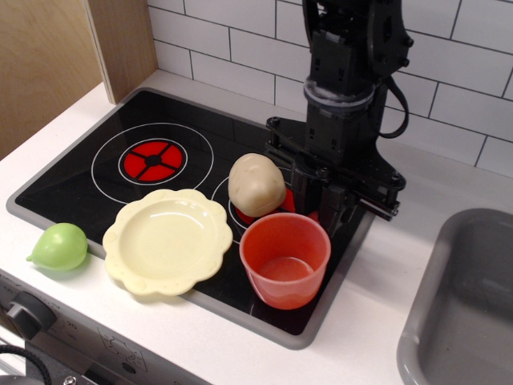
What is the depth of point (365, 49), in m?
0.250
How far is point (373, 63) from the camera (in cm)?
24.8
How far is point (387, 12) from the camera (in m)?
0.233
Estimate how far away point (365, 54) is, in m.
0.253
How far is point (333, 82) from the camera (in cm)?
26.5
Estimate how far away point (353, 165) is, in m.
0.297
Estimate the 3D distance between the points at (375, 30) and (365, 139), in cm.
8.8
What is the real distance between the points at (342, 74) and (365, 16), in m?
0.034
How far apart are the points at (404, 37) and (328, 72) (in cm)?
4.4
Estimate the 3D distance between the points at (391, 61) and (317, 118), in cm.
5.2
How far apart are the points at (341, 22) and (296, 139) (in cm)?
8.1
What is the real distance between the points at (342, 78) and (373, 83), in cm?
1.7
